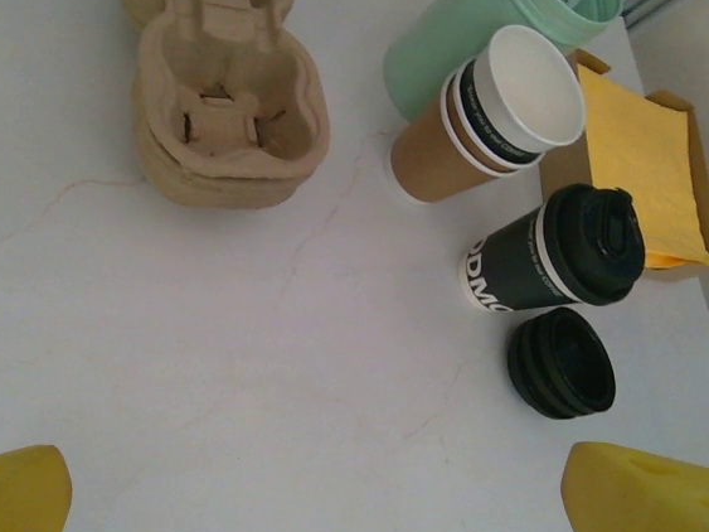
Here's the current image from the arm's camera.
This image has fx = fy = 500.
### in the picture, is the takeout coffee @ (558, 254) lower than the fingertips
no

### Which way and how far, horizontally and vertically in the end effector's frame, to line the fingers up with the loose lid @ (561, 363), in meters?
right by 0.195 meters; down by 0.149 meters

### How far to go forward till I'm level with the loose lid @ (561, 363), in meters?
0.252 meters

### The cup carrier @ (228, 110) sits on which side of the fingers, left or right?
left

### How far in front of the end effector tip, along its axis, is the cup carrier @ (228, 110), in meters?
0.264 meters

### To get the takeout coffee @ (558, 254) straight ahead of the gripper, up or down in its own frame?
down

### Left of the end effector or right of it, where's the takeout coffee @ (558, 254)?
right

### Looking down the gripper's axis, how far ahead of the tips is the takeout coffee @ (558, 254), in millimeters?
241 millimeters

